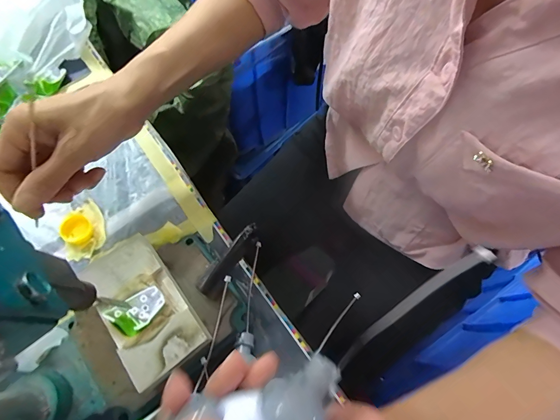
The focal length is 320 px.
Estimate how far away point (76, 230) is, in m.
0.325
